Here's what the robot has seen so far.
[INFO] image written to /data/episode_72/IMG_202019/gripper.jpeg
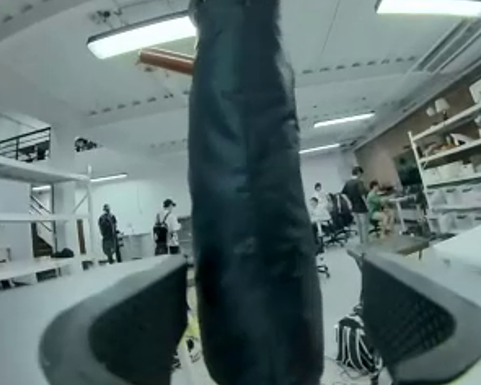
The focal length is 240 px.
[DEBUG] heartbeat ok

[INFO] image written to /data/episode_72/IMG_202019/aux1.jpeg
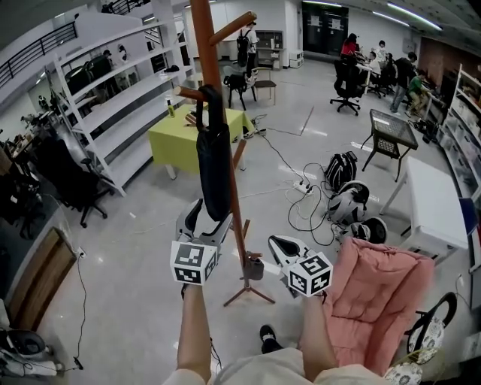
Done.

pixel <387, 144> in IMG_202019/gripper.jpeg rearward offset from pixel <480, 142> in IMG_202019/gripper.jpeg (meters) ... 2.61
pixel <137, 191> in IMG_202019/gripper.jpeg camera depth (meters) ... 5.18
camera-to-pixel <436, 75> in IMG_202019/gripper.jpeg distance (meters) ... 3.13
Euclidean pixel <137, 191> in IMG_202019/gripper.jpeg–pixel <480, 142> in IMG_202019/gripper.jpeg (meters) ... 5.95
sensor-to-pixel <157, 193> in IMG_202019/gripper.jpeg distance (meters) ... 5.16
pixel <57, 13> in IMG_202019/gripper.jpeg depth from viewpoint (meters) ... 1.17
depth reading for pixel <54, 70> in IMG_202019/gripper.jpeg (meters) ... 1.96
